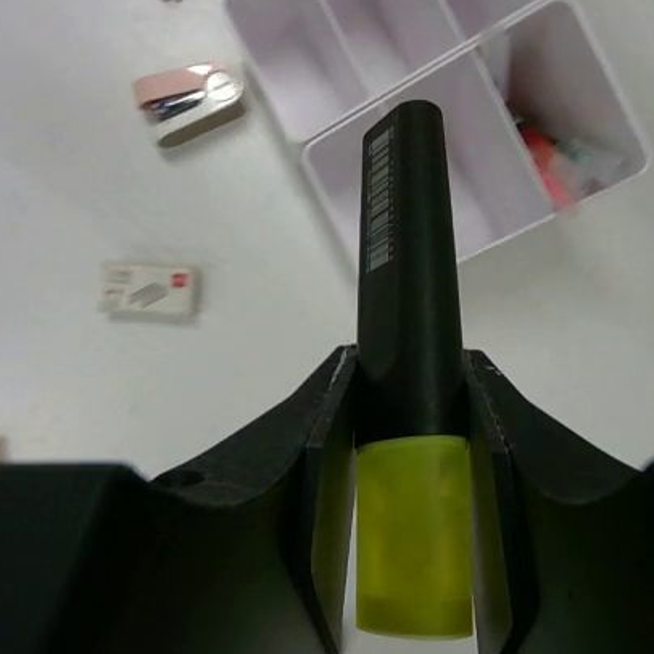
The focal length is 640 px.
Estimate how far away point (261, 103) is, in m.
0.42
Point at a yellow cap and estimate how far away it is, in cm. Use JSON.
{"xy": [411, 479], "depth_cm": 10.7}
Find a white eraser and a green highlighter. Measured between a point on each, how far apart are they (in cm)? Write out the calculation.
White eraser: at (136, 289), depth ≈ 39.1 cm
Green highlighter: at (411, 414), depth ≈ 11.2 cm
Gap in the image plane ≈ 16.9 cm
Depth gap = 39.1 - 11.2 = 27.9 cm
Distance = √(gap in the image plane² + depth gap²) = √(16.9² + 27.9²) = 32.6 cm
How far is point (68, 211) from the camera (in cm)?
40.4
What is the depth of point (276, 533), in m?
0.06
